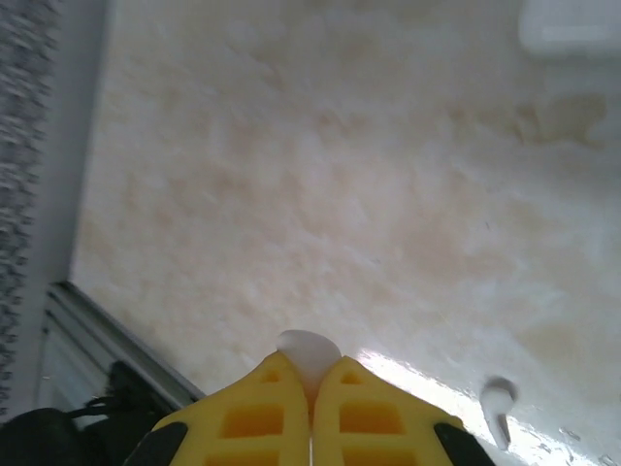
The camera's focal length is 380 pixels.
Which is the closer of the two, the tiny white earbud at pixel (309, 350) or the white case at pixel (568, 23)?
the tiny white earbud
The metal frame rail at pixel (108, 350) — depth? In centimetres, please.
approx. 46.8 cm
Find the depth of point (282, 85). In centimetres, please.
approx. 30.6 cm
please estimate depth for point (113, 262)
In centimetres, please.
approx. 46.2 cm
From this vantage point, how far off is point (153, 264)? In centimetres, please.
approx. 41.0 cm
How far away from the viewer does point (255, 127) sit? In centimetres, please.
approx. 32.3 cm
